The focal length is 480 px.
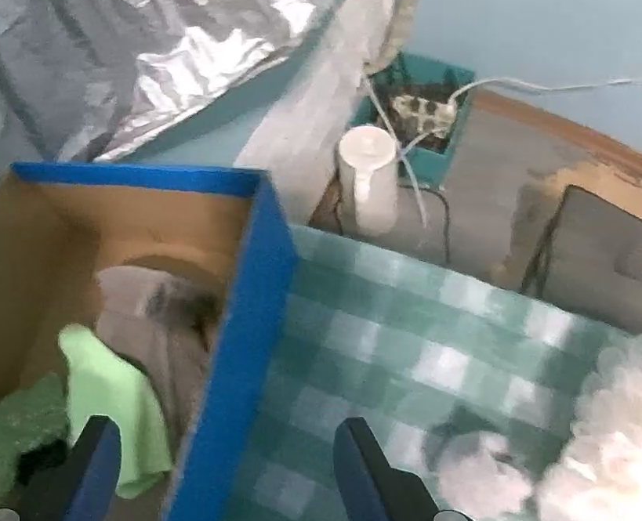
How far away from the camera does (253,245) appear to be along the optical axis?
0.267 metres

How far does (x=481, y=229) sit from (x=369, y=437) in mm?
1138

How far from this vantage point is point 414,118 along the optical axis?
1221 millimetres

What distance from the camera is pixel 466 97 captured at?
1.252 m

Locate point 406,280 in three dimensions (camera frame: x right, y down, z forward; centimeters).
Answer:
(6.4, 1.4, 35.7)

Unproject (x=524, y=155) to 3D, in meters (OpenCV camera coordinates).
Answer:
(0.579, -0.298, 1.254)

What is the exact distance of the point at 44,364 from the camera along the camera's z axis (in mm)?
358

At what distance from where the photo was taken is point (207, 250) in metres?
0.386

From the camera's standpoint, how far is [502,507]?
0.802 feet

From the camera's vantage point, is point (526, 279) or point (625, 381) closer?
point (625, 381)

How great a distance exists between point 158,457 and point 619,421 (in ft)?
0.906

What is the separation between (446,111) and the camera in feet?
4.028

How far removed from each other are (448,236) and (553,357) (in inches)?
34.39

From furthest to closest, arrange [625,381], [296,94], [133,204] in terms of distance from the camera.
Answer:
1. [296,94]
2. [133,204]
3. [625,381]

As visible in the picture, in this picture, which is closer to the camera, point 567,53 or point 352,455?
point 352,455

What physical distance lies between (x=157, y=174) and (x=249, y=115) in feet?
1.726

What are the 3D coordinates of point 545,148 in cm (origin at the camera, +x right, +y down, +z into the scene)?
(65.0, -32.5, 125.7)

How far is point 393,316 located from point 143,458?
7.77 inches

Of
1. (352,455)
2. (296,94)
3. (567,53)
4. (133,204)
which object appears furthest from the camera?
(567,53)

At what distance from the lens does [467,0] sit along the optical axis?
1050mm

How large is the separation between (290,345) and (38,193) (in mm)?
249

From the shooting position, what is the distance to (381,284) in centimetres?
35.9

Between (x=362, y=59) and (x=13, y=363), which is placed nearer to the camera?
(x=13, y=363)
